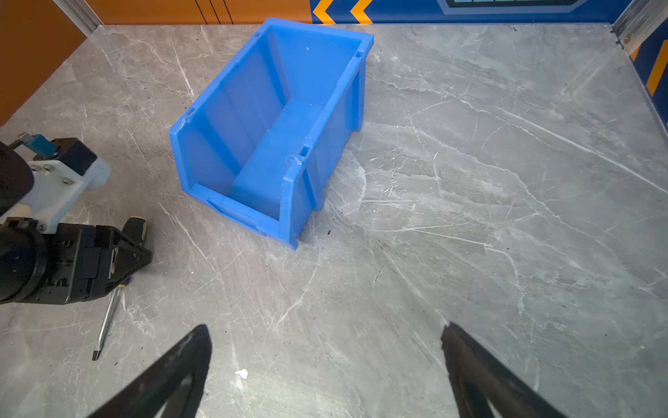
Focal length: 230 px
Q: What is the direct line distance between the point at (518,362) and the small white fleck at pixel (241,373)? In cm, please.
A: 27.3 cm
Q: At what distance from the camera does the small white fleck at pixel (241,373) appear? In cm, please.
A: 24.4 cm
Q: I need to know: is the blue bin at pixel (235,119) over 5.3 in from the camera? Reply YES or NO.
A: YES
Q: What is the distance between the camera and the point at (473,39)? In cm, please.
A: 42.4 cm
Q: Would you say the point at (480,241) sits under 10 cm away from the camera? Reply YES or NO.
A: NO
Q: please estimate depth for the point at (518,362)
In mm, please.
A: 222 mm
